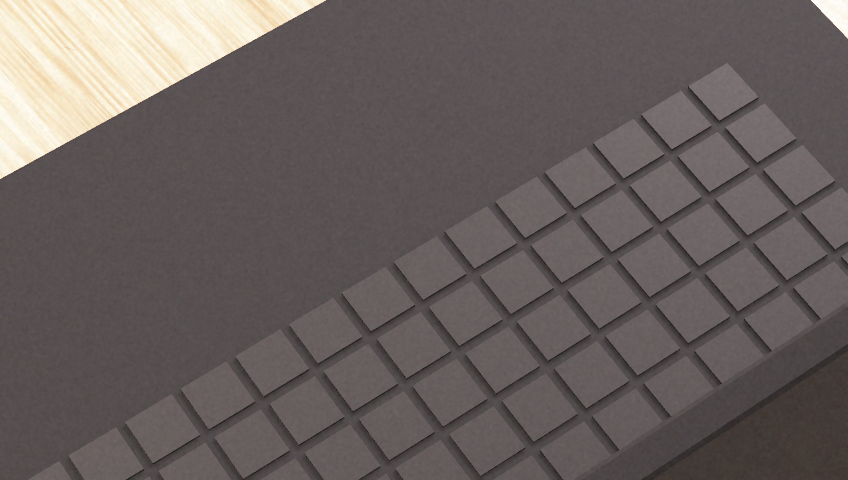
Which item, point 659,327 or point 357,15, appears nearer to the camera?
point 659,327

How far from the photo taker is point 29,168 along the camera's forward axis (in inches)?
26.26

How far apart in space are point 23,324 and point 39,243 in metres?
0.028

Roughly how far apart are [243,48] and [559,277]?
13.1 cm

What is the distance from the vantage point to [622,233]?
65.4cm

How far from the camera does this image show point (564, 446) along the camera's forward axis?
0.618 m

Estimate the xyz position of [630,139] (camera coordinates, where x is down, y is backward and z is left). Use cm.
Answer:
(-3.2, -67.1, -6.5)

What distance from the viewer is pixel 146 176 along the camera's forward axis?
0.665 m

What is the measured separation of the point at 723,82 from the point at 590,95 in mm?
43

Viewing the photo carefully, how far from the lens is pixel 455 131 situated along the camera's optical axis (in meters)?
0.674

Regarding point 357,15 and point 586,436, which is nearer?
point 586,436

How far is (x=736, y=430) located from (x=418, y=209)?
0.880 ft

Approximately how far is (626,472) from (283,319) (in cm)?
26.3

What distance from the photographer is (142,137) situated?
673 millimetres

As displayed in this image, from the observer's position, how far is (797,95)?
68.0 cm

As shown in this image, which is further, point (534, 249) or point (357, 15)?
point (357, 15)

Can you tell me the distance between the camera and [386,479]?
0.613 metres

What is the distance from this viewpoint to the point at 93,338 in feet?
2.090

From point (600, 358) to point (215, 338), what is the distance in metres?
0.115

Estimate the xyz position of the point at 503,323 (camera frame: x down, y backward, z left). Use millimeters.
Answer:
(25, -639, -24)

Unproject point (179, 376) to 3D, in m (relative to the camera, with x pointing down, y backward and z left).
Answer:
(0.041, -0.631, 0.073)
